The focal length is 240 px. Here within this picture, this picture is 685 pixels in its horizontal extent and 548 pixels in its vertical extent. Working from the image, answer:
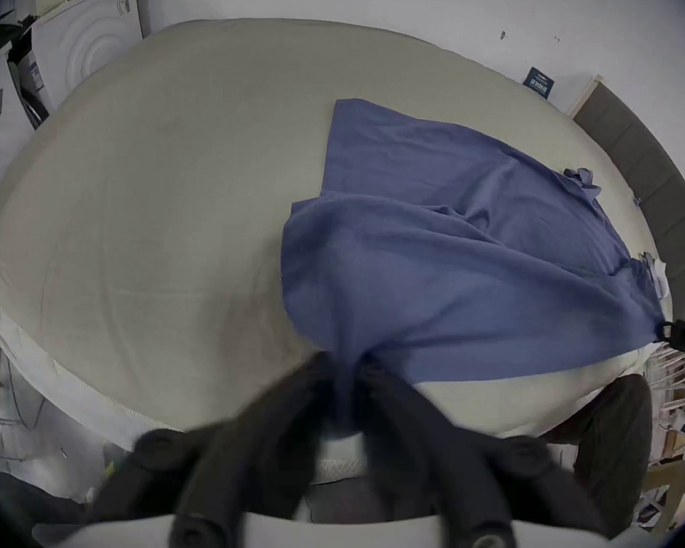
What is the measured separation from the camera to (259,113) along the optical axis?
24.2 cm

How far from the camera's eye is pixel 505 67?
656 millimetres

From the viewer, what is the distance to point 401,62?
0.405 metres

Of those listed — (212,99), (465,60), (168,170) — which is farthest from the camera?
(465,60)

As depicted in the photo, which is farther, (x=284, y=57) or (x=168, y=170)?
(x=284, y=57)

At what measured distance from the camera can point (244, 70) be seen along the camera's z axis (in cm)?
29.1

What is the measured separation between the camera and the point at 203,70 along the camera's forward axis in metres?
0.283

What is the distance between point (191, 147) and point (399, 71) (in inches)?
16.81

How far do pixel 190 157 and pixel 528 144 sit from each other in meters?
0.575

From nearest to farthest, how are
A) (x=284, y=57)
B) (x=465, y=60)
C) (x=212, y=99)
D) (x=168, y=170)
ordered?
(x=168, y=170) < (x=212, y=99) < (x=284, y=57) < (x=465, y=60)

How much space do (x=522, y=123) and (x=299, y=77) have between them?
20.40 inches

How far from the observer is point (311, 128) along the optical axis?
0.793 feet

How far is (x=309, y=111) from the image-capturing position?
0.255 meters

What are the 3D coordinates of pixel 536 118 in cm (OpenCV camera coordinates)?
(57.0, -43.9, 45.7)

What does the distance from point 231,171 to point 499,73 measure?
4.046 ft

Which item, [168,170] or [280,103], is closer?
[168,170]

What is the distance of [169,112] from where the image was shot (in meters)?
0.226

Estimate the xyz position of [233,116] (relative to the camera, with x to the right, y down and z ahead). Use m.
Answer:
(-0.134, -0.187, 0.234)

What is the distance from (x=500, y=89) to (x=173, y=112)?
33.80 inches

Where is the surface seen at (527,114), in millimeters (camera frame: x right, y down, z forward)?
(525, -437, 450)

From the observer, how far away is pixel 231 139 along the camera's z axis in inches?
8.59

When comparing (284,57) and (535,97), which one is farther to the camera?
(535,97)

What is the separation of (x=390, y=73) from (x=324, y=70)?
0.135m
